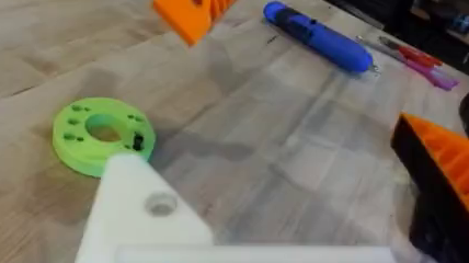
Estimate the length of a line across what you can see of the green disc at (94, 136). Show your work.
Actual size ≈ 9.0 cm
Edge pixels: (55, 150), (146, 119)
Size in pixels = √((146 − 55)² + (150 − 119)²) = 96 px
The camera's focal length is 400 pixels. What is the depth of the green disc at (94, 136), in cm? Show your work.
Distance = focal length × actual size ÷ size in pixels = 400 × 9.0 ÷ 96 = 37.5 cm
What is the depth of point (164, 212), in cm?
11.9
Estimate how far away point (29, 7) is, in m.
0.516
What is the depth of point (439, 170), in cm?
13.2
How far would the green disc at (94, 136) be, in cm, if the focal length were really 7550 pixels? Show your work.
Distance = focal length × actual size ÷ size in pixels = 7550 × 9.0 ÷ 96 = 707.8 cm
